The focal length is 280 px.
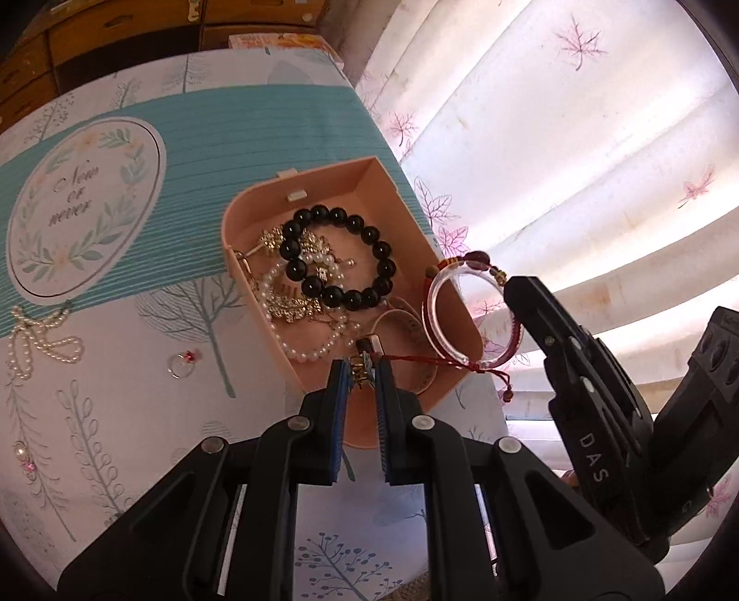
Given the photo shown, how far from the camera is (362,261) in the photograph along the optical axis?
228 millimetres

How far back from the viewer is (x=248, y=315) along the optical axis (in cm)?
18.5

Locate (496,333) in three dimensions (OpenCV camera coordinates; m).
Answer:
(0.166, 0.054, 0.322)

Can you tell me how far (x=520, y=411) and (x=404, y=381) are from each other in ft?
0.693

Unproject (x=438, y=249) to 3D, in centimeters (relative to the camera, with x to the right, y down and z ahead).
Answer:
(7.4, -3.9, 26.8)

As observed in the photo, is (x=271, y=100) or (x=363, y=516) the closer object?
(x=363, y=516)

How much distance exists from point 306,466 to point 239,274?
0.115m

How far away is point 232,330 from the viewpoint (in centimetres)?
17.8

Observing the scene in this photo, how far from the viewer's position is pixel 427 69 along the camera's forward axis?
0.367 m

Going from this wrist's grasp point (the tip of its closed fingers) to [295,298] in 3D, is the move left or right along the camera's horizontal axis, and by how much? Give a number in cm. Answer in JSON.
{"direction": "left", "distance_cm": 4.6}

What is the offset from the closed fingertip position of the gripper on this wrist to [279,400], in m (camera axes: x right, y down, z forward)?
(-0.056, 0.040, 0.045)

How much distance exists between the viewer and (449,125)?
335 mm

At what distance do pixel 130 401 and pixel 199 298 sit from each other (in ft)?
0.301

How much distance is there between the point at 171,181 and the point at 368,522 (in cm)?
31.9

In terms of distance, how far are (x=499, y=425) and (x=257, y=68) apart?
50.3 centimetres

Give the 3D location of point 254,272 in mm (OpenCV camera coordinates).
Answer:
(-76, -12, 190)

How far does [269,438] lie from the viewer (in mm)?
68

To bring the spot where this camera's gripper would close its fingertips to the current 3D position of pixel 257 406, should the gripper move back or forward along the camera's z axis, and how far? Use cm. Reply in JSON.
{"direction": "forward", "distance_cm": 3.8}

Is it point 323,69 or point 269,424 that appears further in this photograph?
point 323,69

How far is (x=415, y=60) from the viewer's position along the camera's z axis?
1.190ft

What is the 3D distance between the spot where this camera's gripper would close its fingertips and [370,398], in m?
0.065

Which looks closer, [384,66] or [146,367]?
[146,367]

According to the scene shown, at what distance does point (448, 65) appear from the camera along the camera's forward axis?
0.339m

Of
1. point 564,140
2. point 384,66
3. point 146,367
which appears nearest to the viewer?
point 146,367

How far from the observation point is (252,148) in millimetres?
227

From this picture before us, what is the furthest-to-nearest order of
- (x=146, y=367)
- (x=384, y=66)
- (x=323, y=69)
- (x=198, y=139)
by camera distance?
1. (x=384, y=66)
2. (x=323, y=69)
3. (x=198, y=139)
4. (x=146, y=367)

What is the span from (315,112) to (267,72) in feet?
0.338
